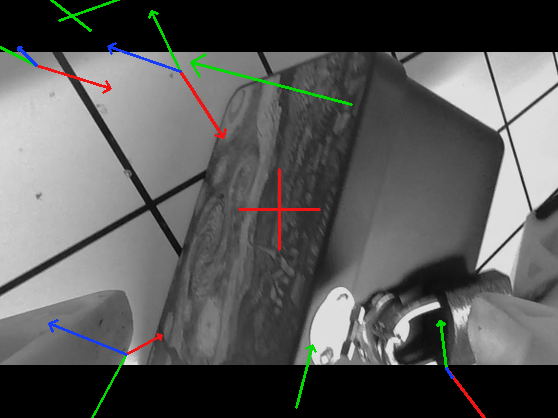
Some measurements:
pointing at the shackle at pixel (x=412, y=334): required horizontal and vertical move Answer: Right by 3.8cm, down by 3.1cm
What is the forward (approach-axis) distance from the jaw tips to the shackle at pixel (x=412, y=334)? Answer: Approx. 1.9cm
